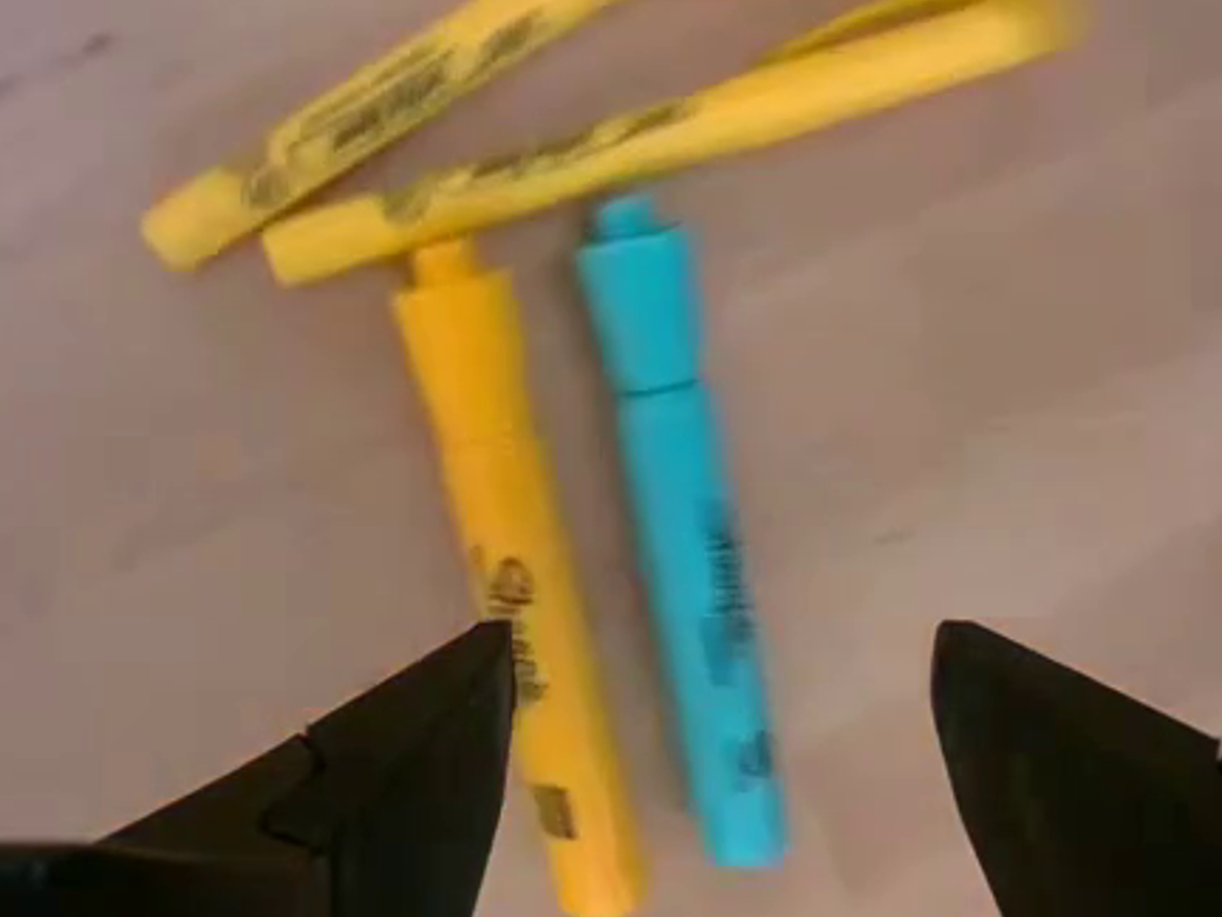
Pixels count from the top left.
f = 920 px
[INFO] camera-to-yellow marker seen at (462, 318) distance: 13.3 cm
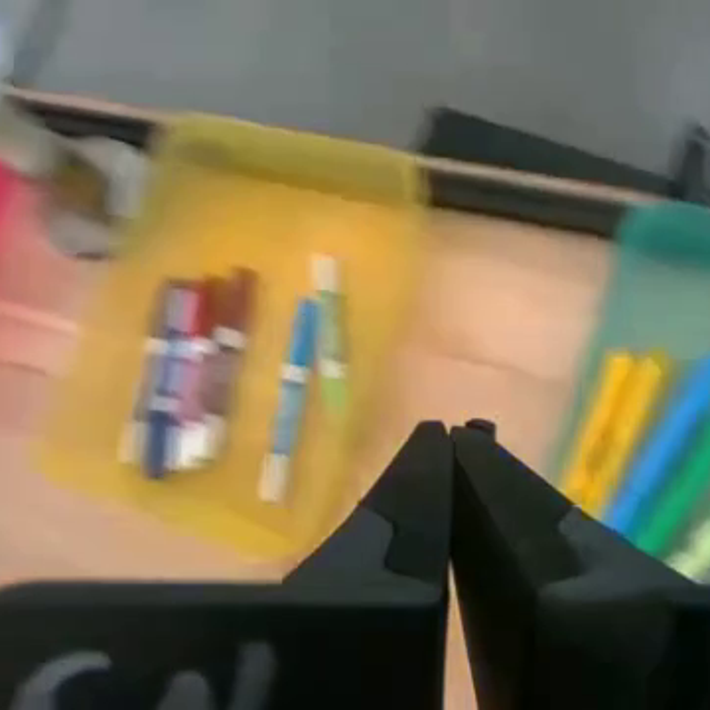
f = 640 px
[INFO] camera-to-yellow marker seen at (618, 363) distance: 38.2 cm
